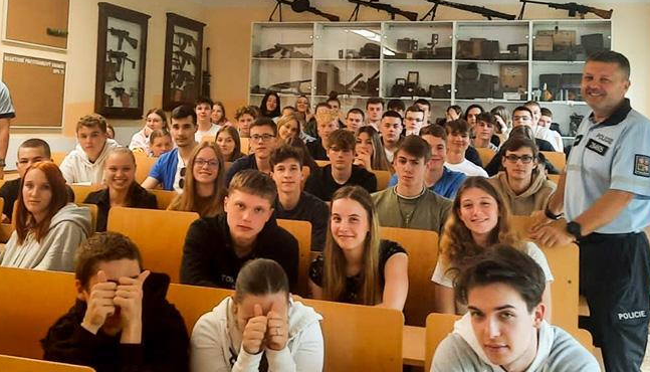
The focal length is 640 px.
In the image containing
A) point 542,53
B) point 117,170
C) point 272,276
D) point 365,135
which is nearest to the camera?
point 272,276

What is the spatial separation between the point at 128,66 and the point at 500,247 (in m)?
6.82

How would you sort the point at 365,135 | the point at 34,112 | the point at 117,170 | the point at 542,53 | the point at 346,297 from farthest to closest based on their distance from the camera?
the point at 542,53, the point at 34,112, the point at 365,135, the point at 117,170, the point at 346,297

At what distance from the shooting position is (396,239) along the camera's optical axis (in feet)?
9.46

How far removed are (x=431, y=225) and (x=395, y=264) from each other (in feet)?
2.83

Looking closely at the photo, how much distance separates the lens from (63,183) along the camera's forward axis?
9.38 feet

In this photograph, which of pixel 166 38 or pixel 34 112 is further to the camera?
pixel 166 38

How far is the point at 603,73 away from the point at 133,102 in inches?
245

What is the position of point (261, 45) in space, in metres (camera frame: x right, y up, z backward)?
(-0.95, 2.09, -9.46)

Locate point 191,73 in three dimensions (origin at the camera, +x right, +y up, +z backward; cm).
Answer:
(-197, 165, -926)

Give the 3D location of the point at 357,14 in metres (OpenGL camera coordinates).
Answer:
(0.45, 2.45, -9.15)

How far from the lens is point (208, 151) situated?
3.43 metres

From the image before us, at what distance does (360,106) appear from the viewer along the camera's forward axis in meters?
9.18

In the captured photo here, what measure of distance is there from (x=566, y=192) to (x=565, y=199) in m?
0.03

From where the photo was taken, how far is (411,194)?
3.36m

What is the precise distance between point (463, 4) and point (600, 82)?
6.25 meters

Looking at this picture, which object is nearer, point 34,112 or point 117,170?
point 117,170

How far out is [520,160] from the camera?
353 centimetres

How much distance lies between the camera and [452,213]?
8.47ft

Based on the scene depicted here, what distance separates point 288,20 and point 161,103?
231 cm

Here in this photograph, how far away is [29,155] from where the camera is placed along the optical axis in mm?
3745

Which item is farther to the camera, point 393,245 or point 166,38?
point 166,38

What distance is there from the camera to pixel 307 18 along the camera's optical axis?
929 centimetres
